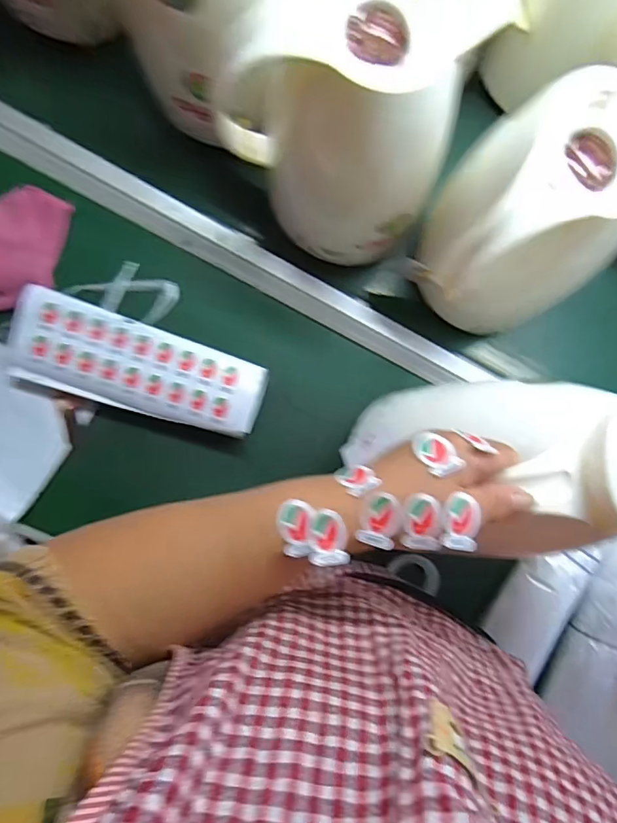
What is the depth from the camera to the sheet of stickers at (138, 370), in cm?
50.5
